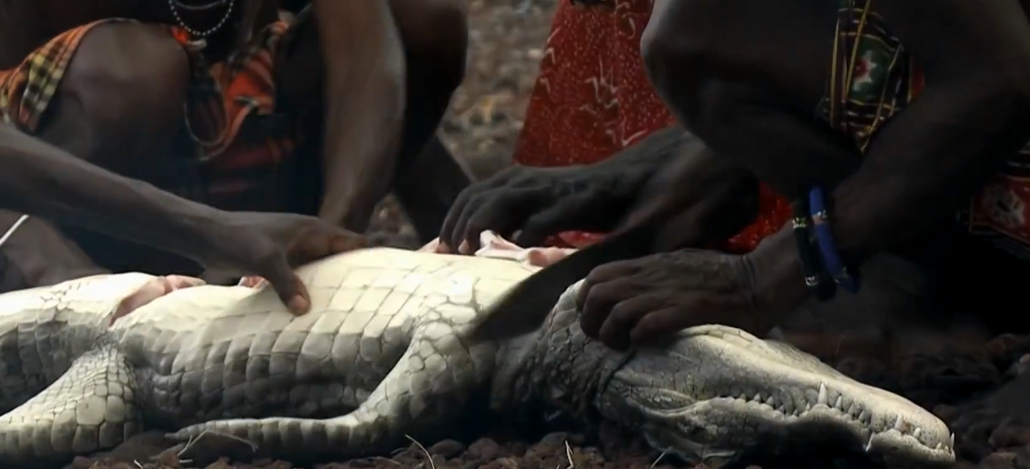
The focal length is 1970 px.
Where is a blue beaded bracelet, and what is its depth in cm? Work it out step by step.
Pixel: (829, 243)
Opposite edges: (811, 190), (848, 291)
Size in the image = sqrt((848 - 811)^2 + (291 - 190)^2) = 108 px
True size: about 8.0 cm
Depth = focal length * true size / size in the image = 1970 * 8.0 / 108 = 145.9 cm
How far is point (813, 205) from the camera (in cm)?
147.2
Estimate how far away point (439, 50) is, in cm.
212.7
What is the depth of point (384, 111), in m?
1.99
